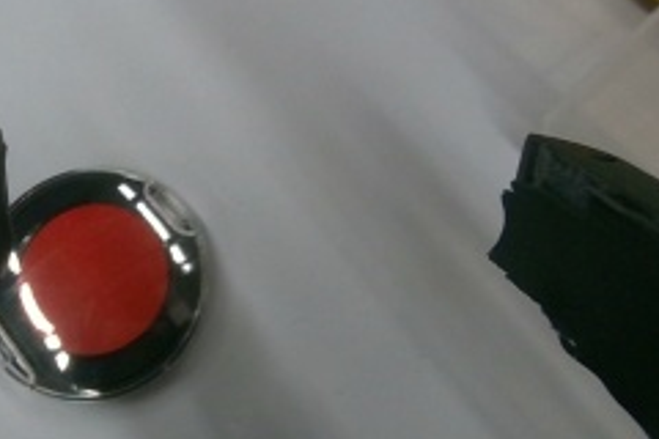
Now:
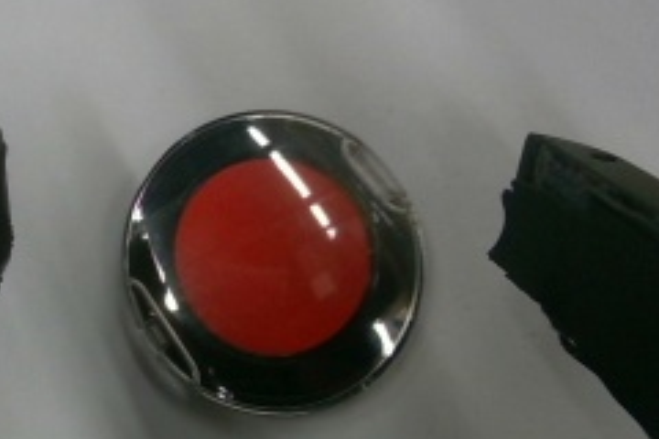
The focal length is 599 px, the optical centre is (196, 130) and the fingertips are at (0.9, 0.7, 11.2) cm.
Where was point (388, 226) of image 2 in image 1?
[180, 245]
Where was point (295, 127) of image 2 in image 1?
[109, 180]
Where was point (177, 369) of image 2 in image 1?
[19, 374]
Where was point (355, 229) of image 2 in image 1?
[154, 249]
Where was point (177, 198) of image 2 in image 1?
[26, 237]
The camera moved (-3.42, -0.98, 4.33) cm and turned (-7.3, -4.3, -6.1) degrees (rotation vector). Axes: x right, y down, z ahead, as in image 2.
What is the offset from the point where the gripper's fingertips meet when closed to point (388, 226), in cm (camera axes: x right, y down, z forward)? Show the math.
Same point in image 1: (180, 245)
Lens distortion: small
With the camera's turn undone = (180, 245) rotated by (7.3, 4.3, 6.1) degrees = (217, 168)
Disparity in x = 217 - 388 = -171 px
Pixels from centre = 217 - 196 = 21 px
Depth = (focal length × move right - pixels from centre × move ahead) / disparity = (599 × (-3.42) - 21 × 4.33) / (-171) = (-2048.58 - 90.93) / (-171) = -2139.51 / (-171) = 12.5 cm
Right of the camera = (x - centre x) × depth / focal length = (388 - 196) × 12.5 / 599 = 4.0 cm
Down from the camera = (y - centre y) × depth / focal length = (226 - 130) × 12.5 / 599 = 2.0 cm
From the fingertips = (right, down, depth) - fingertips = (4.0, 2.0, 12.5) - (0.9, 0.7, 11.2) = (3.1, 1.3, 1.3) cm
Is that point where the fingertips would close? maybe
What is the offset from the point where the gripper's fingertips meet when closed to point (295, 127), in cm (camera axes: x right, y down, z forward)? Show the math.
Same point in image 1: (109, 180)
Lens distortion: small
With the camera's turn undone = (109, 180) rotated by (7.3, 4.3, 6.1) degrees = (154, 97)
Disparity in x = 154 - 295 = -141 px
Pixels from centre = 154 - 196 = -42 px
Depth = (focal length × move right - pixels from centre × move ahead) / disparity = (599 × (-3.42) - (-42) × 4.33) / (-141) = (-2048.58 - (-181.86)) / (-141) = -1866.72 / (-141) = 13.2 cm
Right of the camera = (x - centre x) × depth / focal length = (295 - 196) × 13.2 / 599 = 2.2 cm
Down from the camera = (y - centre y) × depth / focal length = (127 - 130) × 13.2 / 599 = -0.1 cm
From the fingertips = (right, down, depth) - fingertips = (2.2, -0.1, 13.2) - (0.9, 0.7, 11.2) = (1.3, -0.8, 2.0) cm
Is that point where the fingertips would close? no
